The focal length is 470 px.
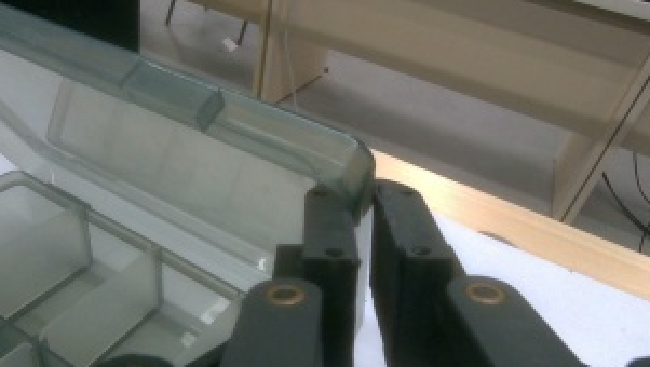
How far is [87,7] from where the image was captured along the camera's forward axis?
123.6cm

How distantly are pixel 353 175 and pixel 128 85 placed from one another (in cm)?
5.1

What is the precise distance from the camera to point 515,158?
1.986 meters

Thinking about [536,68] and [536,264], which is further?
[536,68]

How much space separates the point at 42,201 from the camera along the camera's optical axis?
0.802 feet

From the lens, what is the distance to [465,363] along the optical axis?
0.201 ft

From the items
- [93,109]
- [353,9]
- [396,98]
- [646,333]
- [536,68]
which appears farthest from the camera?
[396,98]

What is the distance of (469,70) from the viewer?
1522mm

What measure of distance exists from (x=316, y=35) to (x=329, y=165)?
5.475ft

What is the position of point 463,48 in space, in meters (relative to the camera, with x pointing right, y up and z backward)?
(0.438, 0.428, -1.498)

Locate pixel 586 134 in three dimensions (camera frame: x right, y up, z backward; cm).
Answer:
(81.1, 15.1, -146.7)

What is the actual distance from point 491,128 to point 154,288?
216.6cm

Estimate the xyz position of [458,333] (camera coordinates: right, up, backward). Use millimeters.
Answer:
(18, -20, -64)

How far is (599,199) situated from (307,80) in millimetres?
1295

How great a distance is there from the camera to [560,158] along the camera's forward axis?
1.947 meters

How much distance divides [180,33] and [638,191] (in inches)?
87.30

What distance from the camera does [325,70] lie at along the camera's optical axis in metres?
2.348

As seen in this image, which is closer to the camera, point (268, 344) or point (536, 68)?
point (268, 344)

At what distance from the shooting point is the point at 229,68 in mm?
2168

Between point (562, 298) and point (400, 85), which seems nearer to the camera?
point (562, 298)

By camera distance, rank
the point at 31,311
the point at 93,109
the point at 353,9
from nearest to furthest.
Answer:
the point at 93,109
the point at 31,311
the point at 353,9

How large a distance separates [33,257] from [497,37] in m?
1.471

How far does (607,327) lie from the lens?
0.291m
